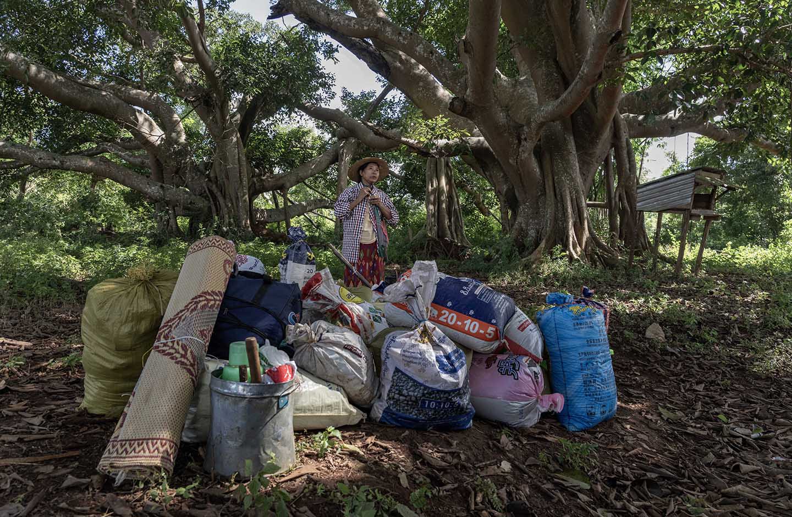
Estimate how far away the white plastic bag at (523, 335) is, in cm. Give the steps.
Edges: (518, 307), (518, 354)
True size ≈ 30.1 cm
Apparent size = 354 - 307 = 47 px
Focal length ≈ 490 px
Depth = focal length * true size / apparent size = 490 * 30.1 / 47 = 313.8 cm
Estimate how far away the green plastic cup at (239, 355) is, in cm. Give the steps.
Edges: (238, 341), (238, 366)
True size ≈ 11.0 cm
Apparent size = 366 - 341 = 25 px
Depth = focal length * true size / apparent size = 490 * 11.0 / 25 = 215.6 cm
